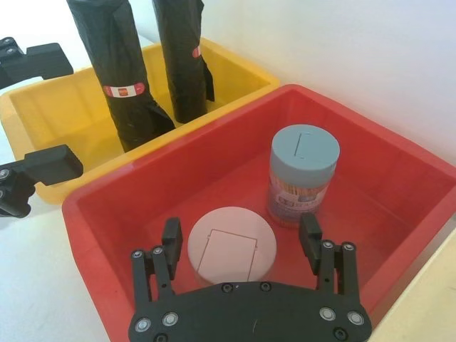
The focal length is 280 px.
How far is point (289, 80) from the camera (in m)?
0.331
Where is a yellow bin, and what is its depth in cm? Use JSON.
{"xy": [71, 107], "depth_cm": 31.9}
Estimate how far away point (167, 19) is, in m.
0.245
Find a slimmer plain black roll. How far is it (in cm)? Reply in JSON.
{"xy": [182, 57], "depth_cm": 27.6}
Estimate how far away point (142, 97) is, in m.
0.248
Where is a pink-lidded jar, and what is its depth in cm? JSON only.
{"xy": [231, 246], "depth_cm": 15.2}
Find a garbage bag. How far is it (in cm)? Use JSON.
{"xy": [114, 64], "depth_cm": 21.3}
